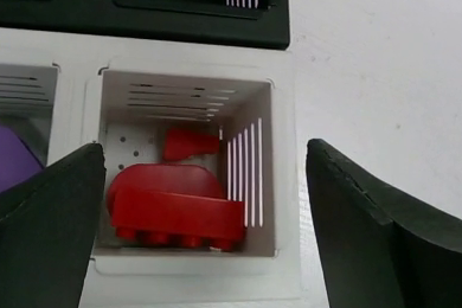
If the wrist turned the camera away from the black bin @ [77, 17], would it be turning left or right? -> Right.
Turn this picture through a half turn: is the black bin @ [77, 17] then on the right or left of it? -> Right.
